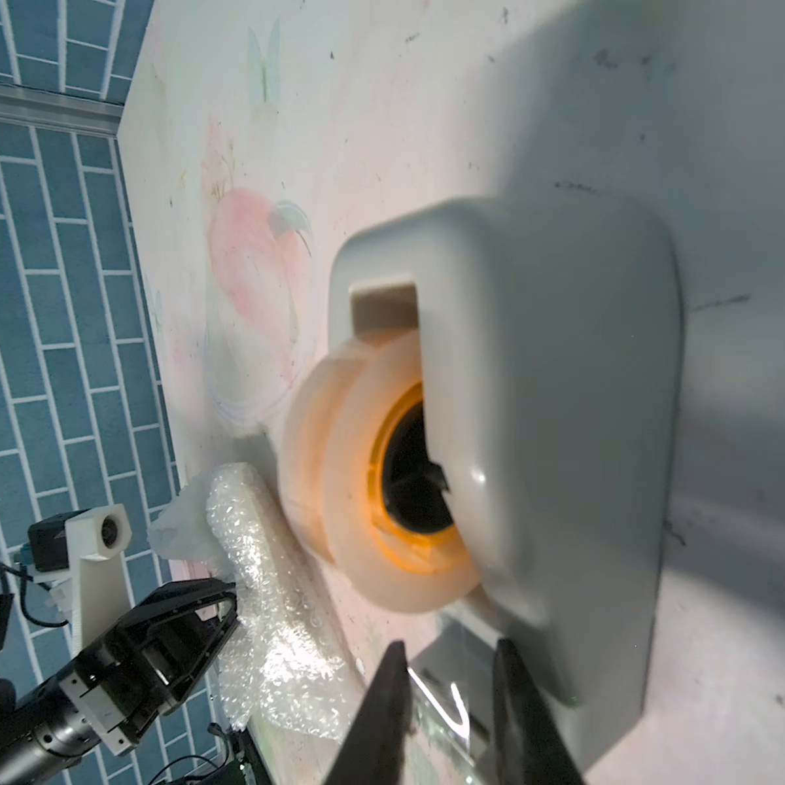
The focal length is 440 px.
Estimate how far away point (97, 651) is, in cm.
26.6
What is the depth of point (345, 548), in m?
0.075
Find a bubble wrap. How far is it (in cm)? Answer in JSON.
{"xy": [286, 677], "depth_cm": 24.4}
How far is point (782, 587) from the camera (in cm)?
8.1
